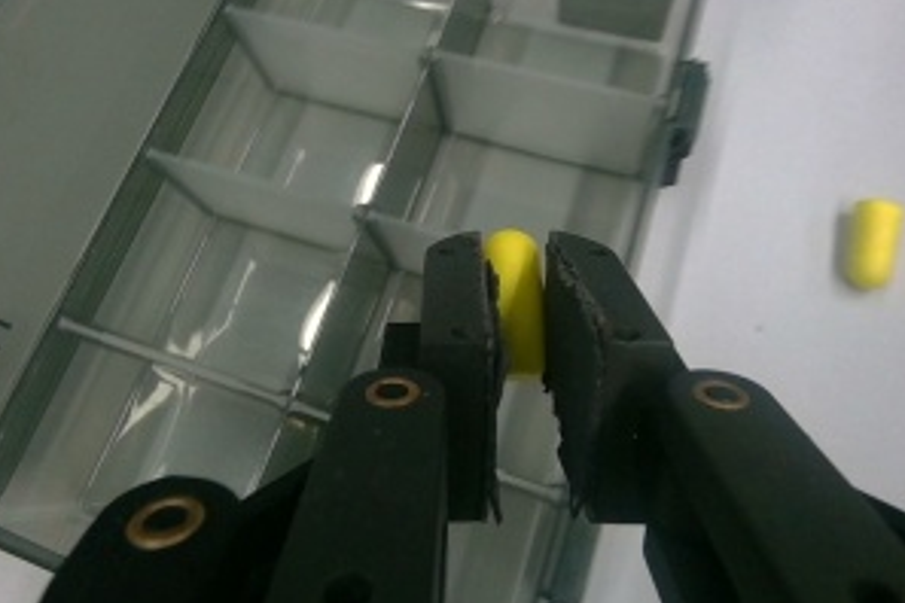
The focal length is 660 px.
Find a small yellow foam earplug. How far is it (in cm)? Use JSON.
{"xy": [873, 239], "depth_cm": 17.6}
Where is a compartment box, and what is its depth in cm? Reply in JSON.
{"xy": [217, 92], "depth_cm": 19.4}
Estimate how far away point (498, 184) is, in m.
0.202
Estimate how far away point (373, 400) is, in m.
0.070
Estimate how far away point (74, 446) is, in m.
0.181
